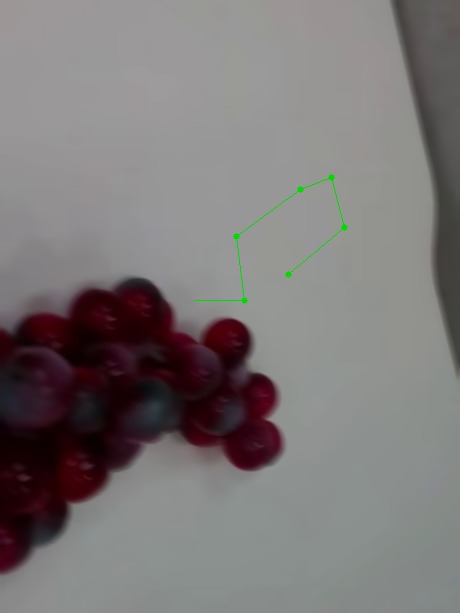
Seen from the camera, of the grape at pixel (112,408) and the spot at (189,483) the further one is the spot at (189,483).
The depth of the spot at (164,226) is 29.4cm.
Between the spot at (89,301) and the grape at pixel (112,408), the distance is 3.6cm.
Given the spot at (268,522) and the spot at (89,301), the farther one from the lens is the spot at (268,522).
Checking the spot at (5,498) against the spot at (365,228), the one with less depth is the spot at (5,498).
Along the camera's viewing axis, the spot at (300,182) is 35.4cm out.
